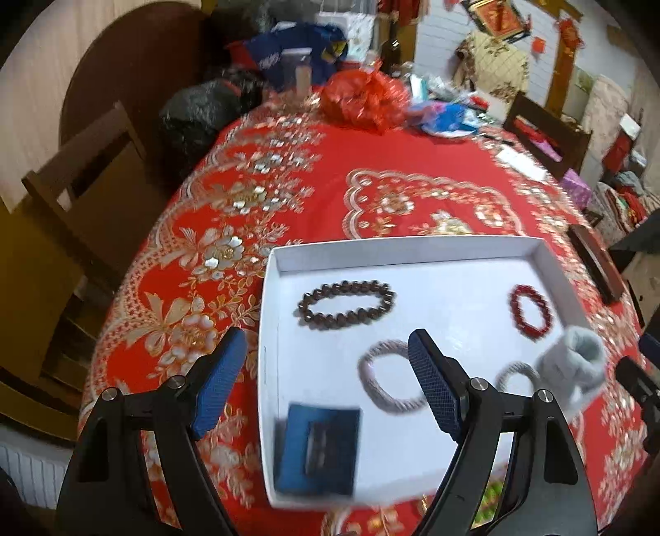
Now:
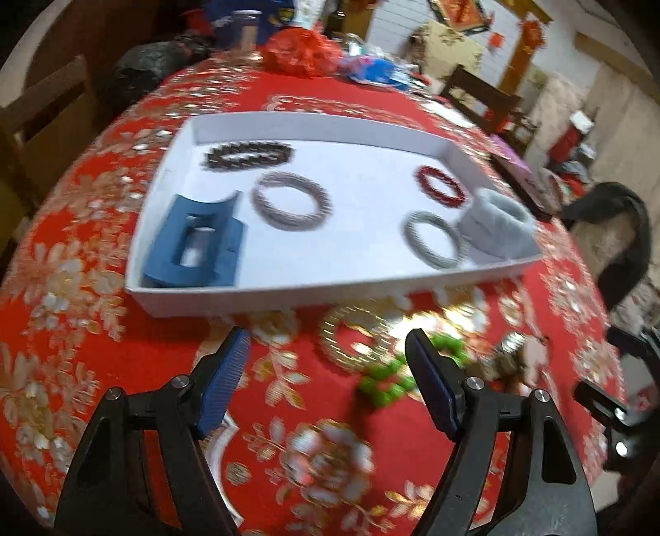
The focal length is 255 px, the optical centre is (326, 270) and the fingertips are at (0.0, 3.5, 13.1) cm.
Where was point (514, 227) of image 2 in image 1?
[588, 374]
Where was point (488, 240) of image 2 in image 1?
[562, 382]
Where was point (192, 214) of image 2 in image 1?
[310, 423]
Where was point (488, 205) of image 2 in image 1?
[572, 355]
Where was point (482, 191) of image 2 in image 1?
[569, 333]
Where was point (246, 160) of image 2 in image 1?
[344, 315]
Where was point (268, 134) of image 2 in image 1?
[360, 260]
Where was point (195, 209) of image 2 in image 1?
[311, 417]
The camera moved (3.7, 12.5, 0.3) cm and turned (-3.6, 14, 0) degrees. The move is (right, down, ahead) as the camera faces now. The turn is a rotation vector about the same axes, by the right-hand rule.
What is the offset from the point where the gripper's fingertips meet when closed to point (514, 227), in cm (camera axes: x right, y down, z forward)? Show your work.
Match in image 1: (588, 374)
Lens distortion: too large to triangulate
Estimated depth ≈ 17.8 cm
Right of the camera ≈ 16.6 cm
Down from the camera ≈ -3.8 cm
Offset = (right, down, depth) - fingertips = (16.6, -3.8, 17.8) - (0.0, 3.5, 13.1) = (16.6, -7.3, 4.7) cm
Between the fingers? no
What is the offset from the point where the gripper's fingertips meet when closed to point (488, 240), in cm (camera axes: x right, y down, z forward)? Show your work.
Match in image 1: (562, 382)
Lens distortion: too large to triangulate
Estimated depth ≈ 19.9 cm
Right of the camera ≈ 14.9 cm
Down from the camera ≈ -2.8 cm
Offset = (right, down, depth) - fingertips = (14.9, -2.8, 19.9) - (0.0, 3.5, 13.1) = (14.9, -6.3, 6.8) cm
Between the fingers? no
